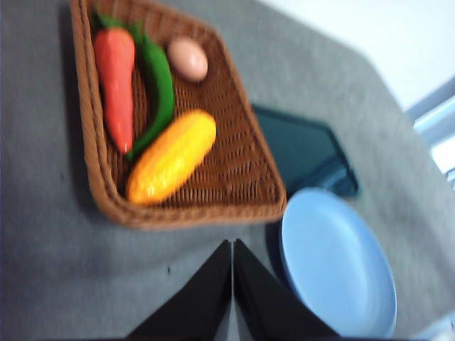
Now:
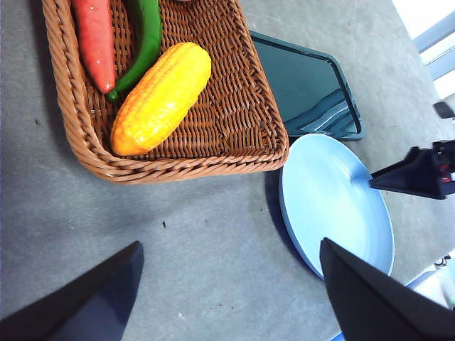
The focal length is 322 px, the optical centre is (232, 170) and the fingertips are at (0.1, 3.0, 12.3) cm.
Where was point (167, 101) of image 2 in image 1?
[177, 160]
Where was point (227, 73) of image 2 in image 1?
[230, 138]
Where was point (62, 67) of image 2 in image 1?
[90, 131]
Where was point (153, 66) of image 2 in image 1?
[165, 132]
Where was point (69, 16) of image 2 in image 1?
[97, 93]
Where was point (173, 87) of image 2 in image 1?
[182, 149]
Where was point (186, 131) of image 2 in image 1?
[192, 185]
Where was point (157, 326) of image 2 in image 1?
out of view
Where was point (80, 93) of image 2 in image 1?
[103, 151]
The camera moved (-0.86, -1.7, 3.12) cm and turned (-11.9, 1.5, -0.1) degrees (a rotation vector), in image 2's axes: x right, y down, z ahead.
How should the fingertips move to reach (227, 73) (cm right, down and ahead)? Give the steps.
In image 1: (230, 138)
Lens distortion: small
Without the rotation = (230, 138) rotated by (11.9, -1.5, 0.1) degrees = (221, 68)
Shift in x = 221 - 227 = -6 px, too small to triangulate
Depth by eye ≈ 34.9 cm
Right of the camera = (x - centre x) × depth / focal length = (227 - 232) × 34.9 / 322 = -0.5 cm
Down from the camera = (y - centre y) × depth / focal length = (73 - 170) × 34.9 / 322 = -10.5 cm
Offset = (right, down, depth) - fingertips = (-0.5, -10.5, 34.9) - (0.1, 3.0, 12.3) = (-0.6, -13.5, 22.6) cm
Between the fingers? no
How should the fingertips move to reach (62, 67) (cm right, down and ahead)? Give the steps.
In image 1: (90, 131)
Lens distortion: small, but the point shifts too little to triangulate reliably
Depth by eye ≈ 21.0 cm
Right of the camera = (x - centre x) × depth / focal length = (62 - 232) × 21.0 / 322 = -11.1 cm
Down from the camera = (y - centre y) × depth / focal length = (67 - 170) × 21.0 / 322 = -6.7 cm
Offset = (right, down, depth) - fingertips = (-11.1, -6.7, 21.0) - (0.1, 3.0, 12.3) = (-11.2, -9.7, 8.7) cm
Between the fingers? no
